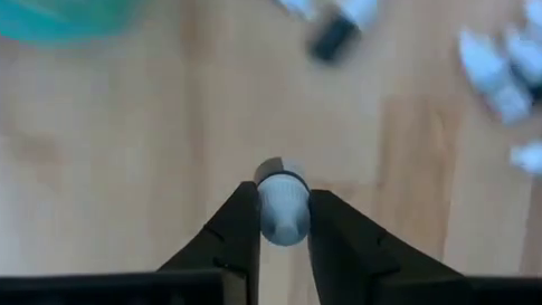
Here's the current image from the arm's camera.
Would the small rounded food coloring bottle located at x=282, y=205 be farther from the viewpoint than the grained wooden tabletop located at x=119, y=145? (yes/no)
no
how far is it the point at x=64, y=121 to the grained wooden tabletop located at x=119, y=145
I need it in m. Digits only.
0.034
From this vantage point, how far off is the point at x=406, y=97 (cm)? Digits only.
19.6
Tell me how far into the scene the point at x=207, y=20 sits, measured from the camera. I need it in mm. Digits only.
188
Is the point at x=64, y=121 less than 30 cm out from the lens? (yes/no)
yes
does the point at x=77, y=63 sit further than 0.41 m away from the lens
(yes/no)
no
